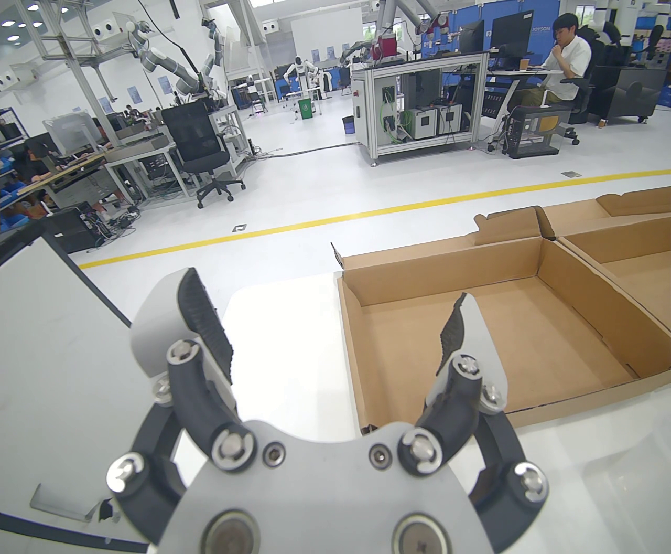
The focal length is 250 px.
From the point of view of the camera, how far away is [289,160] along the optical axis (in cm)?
361.5

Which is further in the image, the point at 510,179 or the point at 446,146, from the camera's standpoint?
the point at 446,146

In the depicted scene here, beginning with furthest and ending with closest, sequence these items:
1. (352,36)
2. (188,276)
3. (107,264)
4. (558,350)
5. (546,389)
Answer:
(352,36)
(107,264)
(558,350)
(546,389)
(188,276)

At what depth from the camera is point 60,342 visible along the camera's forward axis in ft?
1.271

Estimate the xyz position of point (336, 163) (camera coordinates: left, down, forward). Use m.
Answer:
(-0.127, -1.484, 3.166)

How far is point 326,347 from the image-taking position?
37.4 cm

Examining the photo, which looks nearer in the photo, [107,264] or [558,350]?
[558,350]

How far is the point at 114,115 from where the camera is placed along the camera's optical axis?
3.427 m

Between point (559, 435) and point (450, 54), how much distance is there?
350.9 cm

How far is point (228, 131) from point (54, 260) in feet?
12.644

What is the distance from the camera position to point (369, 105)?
257.2 centimetres

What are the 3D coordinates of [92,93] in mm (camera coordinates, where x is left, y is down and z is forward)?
(3175, -2526, 3057)

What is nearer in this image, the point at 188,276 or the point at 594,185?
the point at 188,276

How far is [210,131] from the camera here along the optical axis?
2784 mm

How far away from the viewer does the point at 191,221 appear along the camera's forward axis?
2.633 meters

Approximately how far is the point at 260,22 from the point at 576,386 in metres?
7.604

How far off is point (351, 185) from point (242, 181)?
1.443 meters

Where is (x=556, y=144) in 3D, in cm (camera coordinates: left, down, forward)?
(-244.5, -144.2, 247.5)

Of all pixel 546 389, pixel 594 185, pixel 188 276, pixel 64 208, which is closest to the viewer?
pixel 188 276

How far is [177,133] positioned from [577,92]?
179.23 inches

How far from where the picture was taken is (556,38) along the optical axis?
1.940m

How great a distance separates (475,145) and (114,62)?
5.166 metres

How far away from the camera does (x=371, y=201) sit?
88.42 inches
